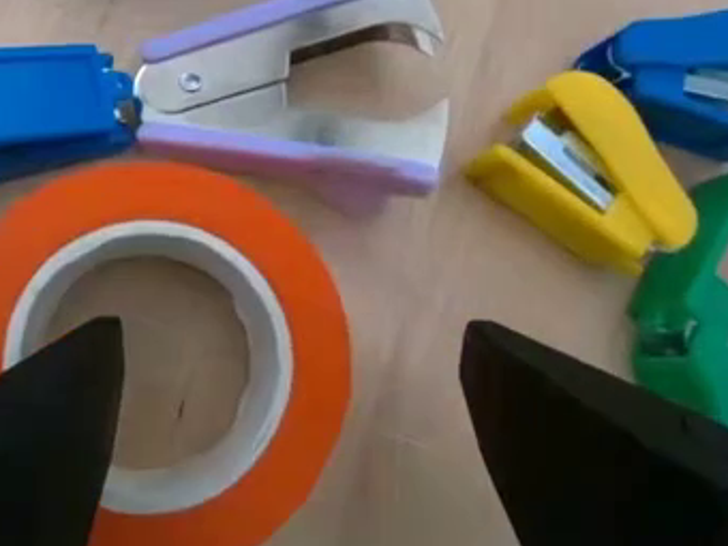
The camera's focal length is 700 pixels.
sensor-to-blue stapler seen at (1, 112) distance: 9.9 cm
the purple staple remover seen at (230, 67) camera distance: 12.1 cm
the orange tape roll seen at (146, 358) distance to camera: 12.3 cm
farther from lens, pixel (598, 97) or pixel (324, 452): Pixel (598, 97)
